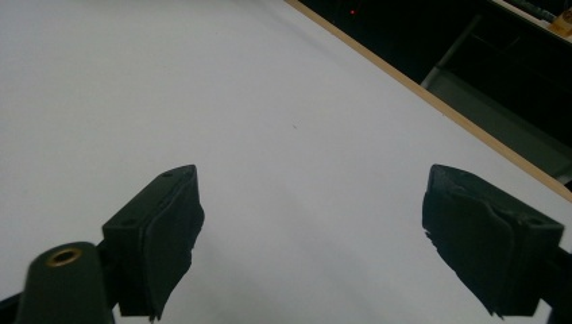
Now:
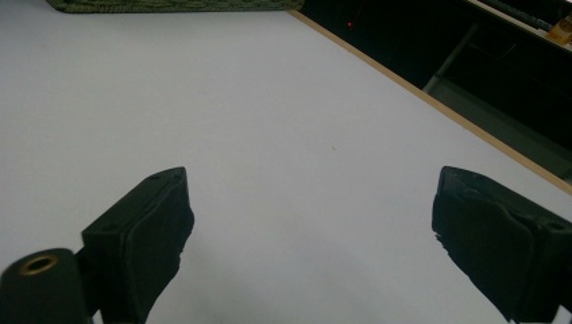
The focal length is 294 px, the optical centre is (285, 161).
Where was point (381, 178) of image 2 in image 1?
[342, 160]
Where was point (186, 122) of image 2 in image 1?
[139, 93]
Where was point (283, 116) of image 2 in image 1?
[247, 93]
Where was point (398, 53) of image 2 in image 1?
[400, 43]
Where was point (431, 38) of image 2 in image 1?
[433, 28]
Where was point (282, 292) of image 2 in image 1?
[210, 264]
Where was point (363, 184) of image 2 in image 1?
[322, 164]
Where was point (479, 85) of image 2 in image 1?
[480, 78]
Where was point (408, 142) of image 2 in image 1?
[379, 125]
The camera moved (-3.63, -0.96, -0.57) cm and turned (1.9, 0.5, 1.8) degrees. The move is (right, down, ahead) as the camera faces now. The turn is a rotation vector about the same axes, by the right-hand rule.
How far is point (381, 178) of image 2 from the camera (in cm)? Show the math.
Same point in image 1: (342, 160)
Lens distortion: small
Corrected for the turn = (342, 160) rotated by (-1.9, -0.5, -1.8) degrees = (339, 168)
Disparity in x = 339 - 381 = -42 px
Pixels from centre = 339 - 285 = 54 px
Depth = (focal length · move right - pixels from centre · move ahead) / disparity = (294 · (-3.63) - 54 · (-0.57)) / (-42) = (-1067.22 - (-30.78)) / (-42) = -1036.44 / (-42) = 24.7 cm
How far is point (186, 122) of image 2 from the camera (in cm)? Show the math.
Same point in image 1: (139, 93)
Lens distortion: small
Corrected for the turn = (139, 93) rotated by (-1.9, -0.5, -1.8) degrees = (135, 108)
Disparity in x = 135 - 186 = -51 px
Pixels from centre = 135 - 285 = -150 px
Depth = (focal length · move right - pixels from centre · move ahead) / disparity = (294 · (-3.63) - (-150) · (-0.57)) / (-51) = (-1067.22 - 85.5) / (-51) = -1152.72 / (-51) = 22.6 cm
